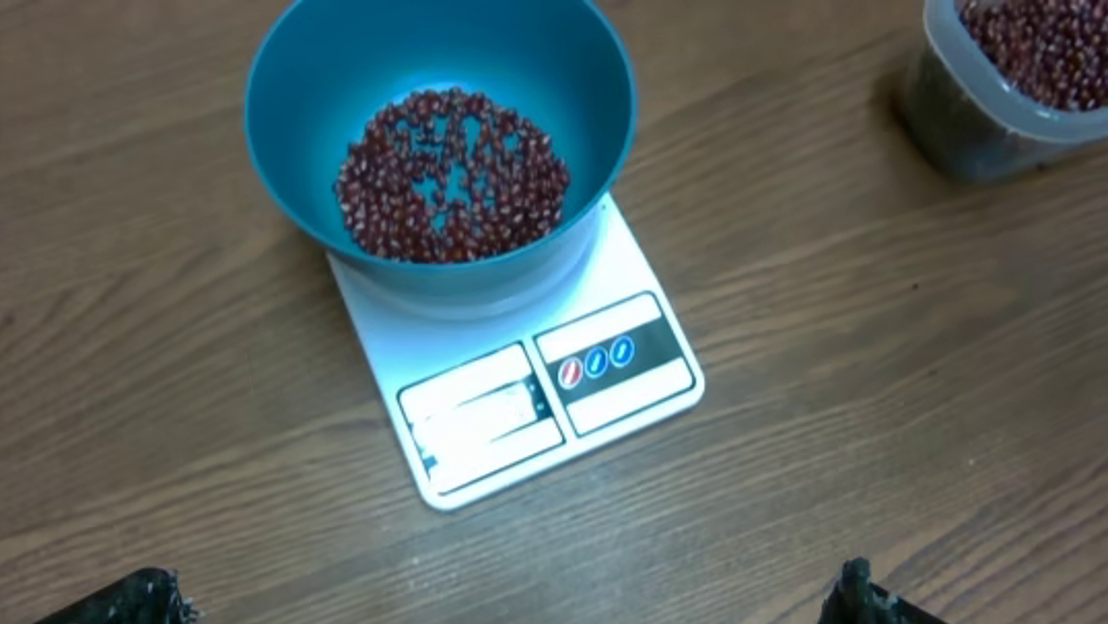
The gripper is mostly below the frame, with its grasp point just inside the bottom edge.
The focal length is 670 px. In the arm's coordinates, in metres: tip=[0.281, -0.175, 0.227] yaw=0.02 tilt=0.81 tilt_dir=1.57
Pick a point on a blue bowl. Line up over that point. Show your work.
Blue bowl: at (355, 52)
Where the gripper would land: (493, 617)
Gap right in the picture: about -0.073 m
Gap up in the picture: about 0.257 m
Picture right, in the arm's axes = (cos(yaw), sin(yaw)) = (cos(0.02), sin(0.02)) = (1.000, 0.020)
Picture up, in the arm's axes = (-sin(yaw), cos(yaw)) = (-0.020, 1.000)
Move = gap right * picture right + gap up * picture up = -0.073 * (1.000, 0.020) + 0.257 * (-0.020, 1.000) = (-0.078, 0.256) m
Target = tip + move = (0.281, -0.175) + (-0.078, 0.256) = (0.203, 0.081) m
Length of the move = sqrt((-0.078)^2 + 0.256^2) = 0.268 m
Lined up before the move (within 0.02 m)? 0.268 >= 0.02, so no
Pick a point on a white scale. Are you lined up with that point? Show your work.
White scale: at (534, 373)
Where the gripper would land: (493, 617)
Gap right in the picture: about 0.018 m
Gap up in the picture: about 0.114 m
Picture right, in the arm's axes = (cos(yaw), sin(yaw)) = (cos(0.02), sin(0.02)) = (1.000, 0.020)
Picture up, in the arm's axes = (-sin(yaw), cos(yaw)) = (-0.020, 1.000)
Move = gap right * picture right + gap up * picture up = 0.018 * (1.000, 0.020) + 0.114 * (-0.020, 1.000) = (0.016, 0.114) m
Target = tip + move = (0.281, -0.175) + (0.016, 0.114) = (0.297, -0.061) m
Length of the move = sqrt(0.016^2 + 0.114^2) = 0.115 m
Lined up (within 0.02 m)? 0.115 >= 0.02, so no
